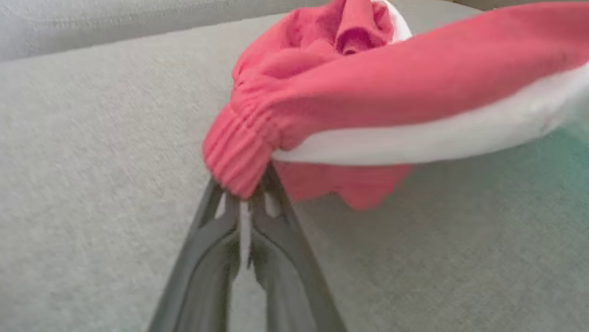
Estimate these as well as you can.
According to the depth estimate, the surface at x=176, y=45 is 31.4 cm from the camera.
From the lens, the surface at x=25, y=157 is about 18.5 cm away.
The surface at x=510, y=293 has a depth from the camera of 19.4 cm.
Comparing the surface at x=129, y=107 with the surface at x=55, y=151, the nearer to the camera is the surface at x=55, y=151.
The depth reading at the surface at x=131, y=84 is 25.4 cm.
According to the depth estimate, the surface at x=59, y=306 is 13.6 cm from the camera.
